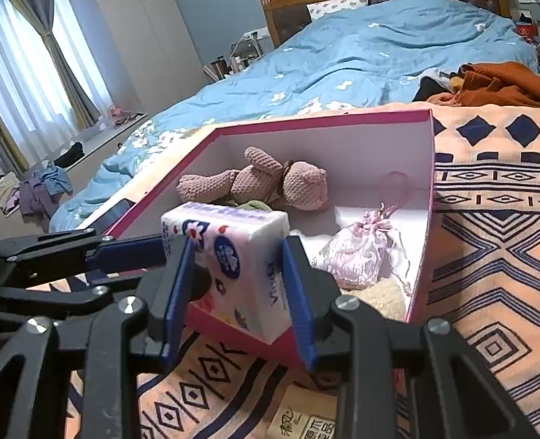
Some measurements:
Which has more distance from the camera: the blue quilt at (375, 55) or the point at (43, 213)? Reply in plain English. Comparing how far the point at (43, 213) and the blue quilt at (375, 55) are from the camera, the farther is the point at (43, 213).
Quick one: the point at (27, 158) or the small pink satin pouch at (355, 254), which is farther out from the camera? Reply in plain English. Of the small pink satin pouch at (355, 254) and the point at (27, 158), the one farther from the camera is the point at (27, 158).
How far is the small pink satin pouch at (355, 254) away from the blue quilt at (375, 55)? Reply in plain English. A straight line from the small pink satin pouch at (355, 254) to the blue quilt at (375, 55) would be 1.12m long.
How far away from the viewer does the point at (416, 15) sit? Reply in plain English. From the viewpoint of this photo, the point at (416, 15) is 1.23m away.
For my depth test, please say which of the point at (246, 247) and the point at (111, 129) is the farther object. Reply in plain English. Between the point at (246, 247) and the point at (111, 129), the one lying at greater depth is the point at (111, 129).
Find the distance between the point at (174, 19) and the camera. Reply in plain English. The estimated depth of the point at (174, 19) from the camera is 2.38m.
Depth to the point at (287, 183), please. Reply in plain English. In this image, the depth of the point at (287, 183) is roughly 0.35m.
